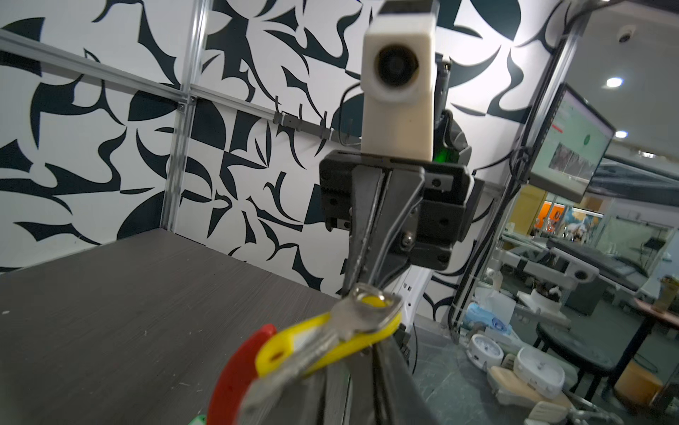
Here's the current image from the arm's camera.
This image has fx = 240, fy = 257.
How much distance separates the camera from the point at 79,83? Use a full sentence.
Seen from the camera, the point at 79,83 lies at a depth of 524mm.
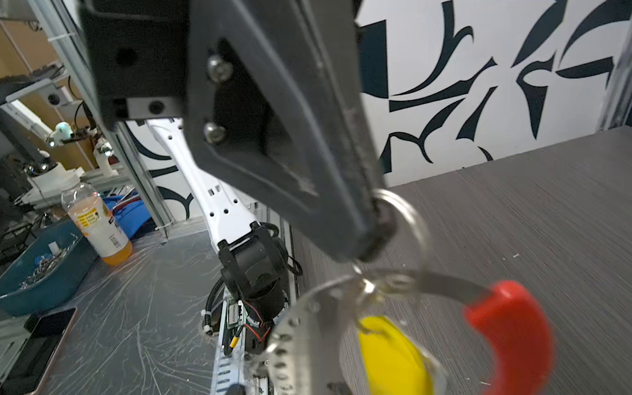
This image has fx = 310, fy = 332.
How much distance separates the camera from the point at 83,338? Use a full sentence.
Seen from the camera, the point at 83,338 lies at a depth of 494mm.
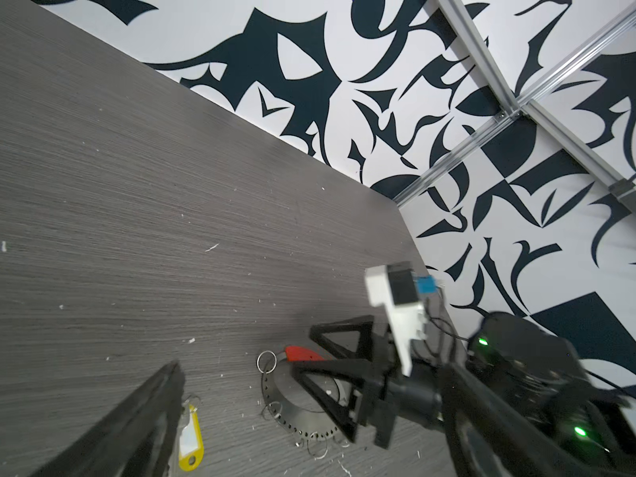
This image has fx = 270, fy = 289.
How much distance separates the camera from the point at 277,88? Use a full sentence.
Seen from the camera, the point at 277,88 lies at a depth of 583mm.
